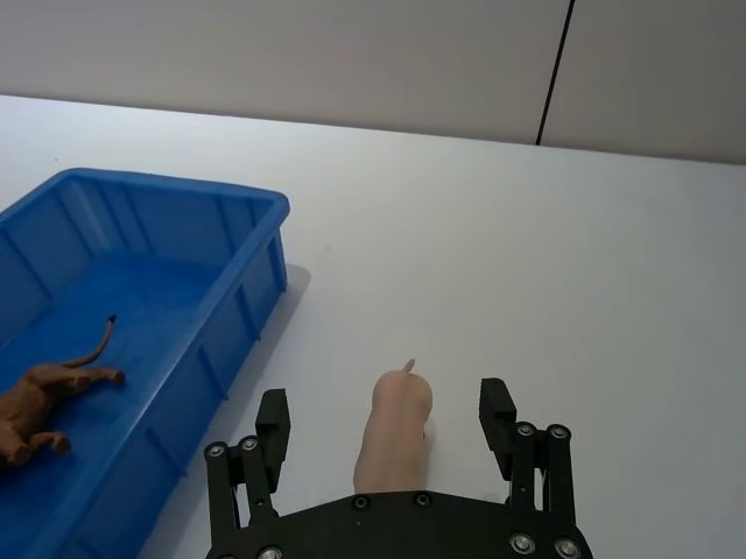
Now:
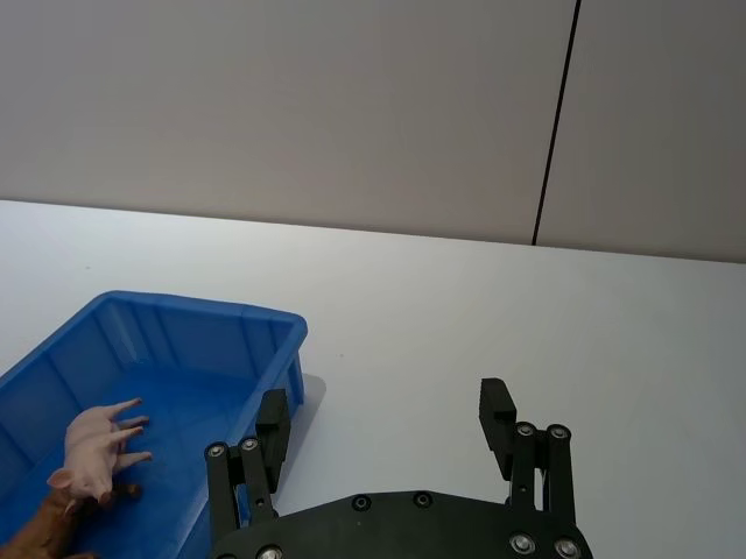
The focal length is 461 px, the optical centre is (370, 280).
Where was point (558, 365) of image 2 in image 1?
[558, 261]
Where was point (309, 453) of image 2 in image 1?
[291, 340]
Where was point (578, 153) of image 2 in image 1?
[595, 36]
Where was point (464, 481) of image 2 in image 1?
[453, 368]
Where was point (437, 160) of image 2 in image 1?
[438, 44]
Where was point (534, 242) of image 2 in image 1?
[538, 142]
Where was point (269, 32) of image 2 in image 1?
out of view
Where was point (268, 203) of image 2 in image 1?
[252, 95]
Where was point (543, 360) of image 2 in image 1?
[542, 256]
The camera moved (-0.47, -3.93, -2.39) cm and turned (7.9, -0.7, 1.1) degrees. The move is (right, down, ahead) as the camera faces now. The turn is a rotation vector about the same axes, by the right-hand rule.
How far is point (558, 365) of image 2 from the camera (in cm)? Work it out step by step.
In image 1: (558, 261)
Lens distortion: small
With the camera's turn undone = (558, 261) rotated by (-7.9, 0.7, -1.1) degrees = (565, 321)
Disparity in y = 321 - 365 = -44 px
Pixels from centre = 321 - 280 = 41 px
Depth = (focal length · move down - pixels from centre · move ahead) / disparity = (461 · (-3.93) - 41 · (-2.39)) / (-44) = (-1811.73 - (-97.99)) / (-44) = -1713.74 / (-44) = 38.9 cm
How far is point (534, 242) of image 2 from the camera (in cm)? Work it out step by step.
In image 1: (538, 142)
Lens distortion: small
With the camera's turn undone = (538, 142) rotated by (-7.9, 0.7, -1.1) degrees = (537, 205)
Disparity in y = 205 - 242 = -37 px
Pixels from centre = 205 - 280 = -75 px
Depth = (focal length · move down - pixels from centre · move ahead) / disparity = (461 · (-3.93) - (-75) · (-2.39)) / (-37) = (-1811.73 - 179.25) / (-37) = -1990.98 / (-37) = 53.8 cm
